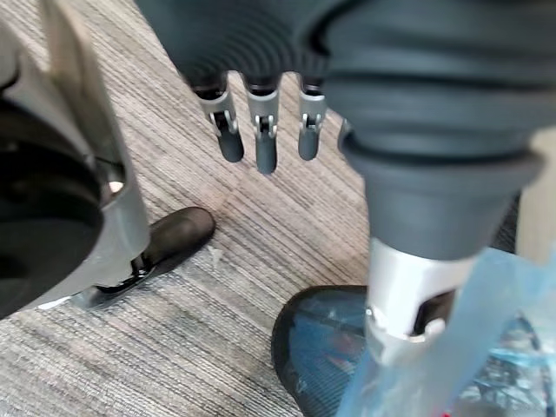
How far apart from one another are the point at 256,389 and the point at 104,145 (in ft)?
1.414

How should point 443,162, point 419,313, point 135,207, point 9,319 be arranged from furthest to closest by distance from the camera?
point 9,319, point 135,207, point 419,313, point 443,162

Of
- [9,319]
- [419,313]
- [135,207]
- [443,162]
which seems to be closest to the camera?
[443,162]

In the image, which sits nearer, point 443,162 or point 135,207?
point 443,162

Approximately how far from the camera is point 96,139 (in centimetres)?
8.3

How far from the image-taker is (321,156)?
1.644ft

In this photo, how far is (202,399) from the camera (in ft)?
1.256

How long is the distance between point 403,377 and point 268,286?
1.052 feet

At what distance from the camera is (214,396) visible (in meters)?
0.387

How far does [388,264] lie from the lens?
65mm

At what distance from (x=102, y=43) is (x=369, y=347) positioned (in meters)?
0.532

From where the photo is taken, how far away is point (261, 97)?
0.135 m

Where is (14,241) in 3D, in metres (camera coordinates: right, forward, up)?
(-0.064, 0.062, -0.006)

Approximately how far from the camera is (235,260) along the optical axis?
1.391 feet

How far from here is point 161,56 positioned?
431 millimetres

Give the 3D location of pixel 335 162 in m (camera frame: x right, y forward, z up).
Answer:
(0.096, 0.509, 0.102)

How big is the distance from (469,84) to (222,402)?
0.473 m

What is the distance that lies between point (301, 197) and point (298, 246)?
3.44 inches

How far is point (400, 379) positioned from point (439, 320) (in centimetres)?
7.6

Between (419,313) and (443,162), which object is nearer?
(443,162)

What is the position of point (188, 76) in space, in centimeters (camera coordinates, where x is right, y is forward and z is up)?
(-2.8, 7.6, 4.0)

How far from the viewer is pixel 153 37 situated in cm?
43.1

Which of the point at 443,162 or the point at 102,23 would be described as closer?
the point at 443,162
